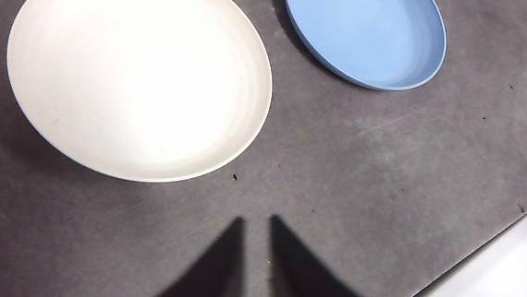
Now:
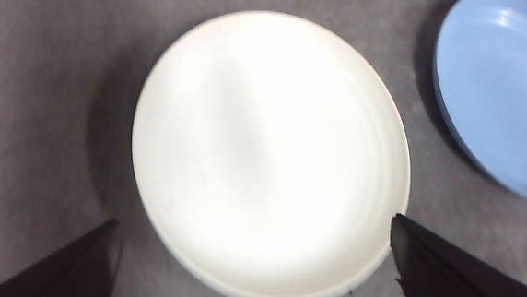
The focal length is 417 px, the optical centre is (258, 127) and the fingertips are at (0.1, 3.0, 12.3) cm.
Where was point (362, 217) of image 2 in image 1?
[238, 117]
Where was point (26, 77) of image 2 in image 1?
out of view
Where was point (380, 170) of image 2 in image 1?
[249, 79]
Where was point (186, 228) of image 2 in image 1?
[75, 139]
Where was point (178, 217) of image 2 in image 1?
[65, 128]
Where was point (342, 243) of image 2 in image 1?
[225, 136]
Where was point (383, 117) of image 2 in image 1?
[246, 39]
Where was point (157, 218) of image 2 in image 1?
[44, 130]
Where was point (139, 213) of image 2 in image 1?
[27, 130]
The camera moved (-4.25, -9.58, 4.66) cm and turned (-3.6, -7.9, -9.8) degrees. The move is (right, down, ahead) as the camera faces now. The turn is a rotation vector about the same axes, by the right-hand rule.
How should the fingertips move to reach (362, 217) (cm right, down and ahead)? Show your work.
Match in image 1: (238, 117)
Lens distortion: small
Corrected for the turn = (238, 117) rotated by (3.6, 7.9, 9.8) degrees = (300, 92)
Disparity in y = 92 - 217 = -125 px
Pixels from centre = 92 - 127 = -35 px
Depth = (focal length * move down - pixels from centre * move ahead) / disparity = (417 * (-9.58) - (-35) * 4.66) / (-125) = (-3994.86 - (-163.1)) / (-125) = -3831.76 / (-125) = 30.7 cm
Right of the camera = (x - centre x) * depth / focal length = (362 - 258) * 30.7 / 417 = 7.7 cm
Down from the camera = (y - centre y) * depth / focal length = (217 - 127) * 30.7 / 417 = 6.6 cm
From the fingertips = (right, down, depth) - fingertips = (7.7, 6.6, 30.7) - (0.1, 3.0, 12.3) = (7.6, 3.6, 18.4) cm
If I closed now, would that point be between the fingertips? no
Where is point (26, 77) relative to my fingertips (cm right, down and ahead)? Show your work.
Match in image 1: out of view, so can't triangulate
Depth by eye ~ 28.2 cm
Right of the camera = (x - centre x) * depth / focal length = (26 - 258) * 28.2 / 417 = -15.7 cm
Down from the camera = (y - centre y) * depth / focal length = (77 - 127) * 28.2 / 417 = -3.4 cm
From the fingertips = (right, down, depth) - fingertips = (-15.7, -3.4, 28.2) - (0.1, 3.0, 12.3) = (-15.8, -6.4, 15.9) cm
If I closed now, would that point be between the fingertips? no
